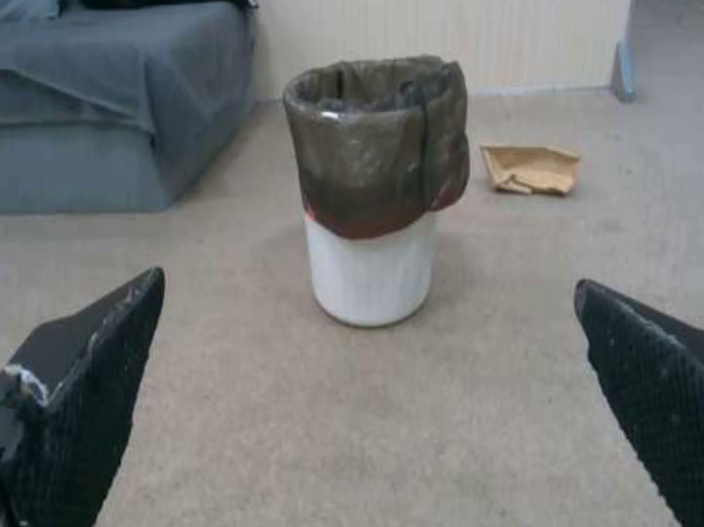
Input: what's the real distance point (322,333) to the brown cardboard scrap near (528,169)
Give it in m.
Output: 0.584
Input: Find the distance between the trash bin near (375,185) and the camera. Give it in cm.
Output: 61.8
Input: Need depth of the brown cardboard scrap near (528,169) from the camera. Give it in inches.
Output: 41.6
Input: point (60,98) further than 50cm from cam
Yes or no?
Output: yes
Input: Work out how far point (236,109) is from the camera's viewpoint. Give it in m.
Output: 1.456
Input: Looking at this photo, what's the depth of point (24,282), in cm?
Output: 87.3
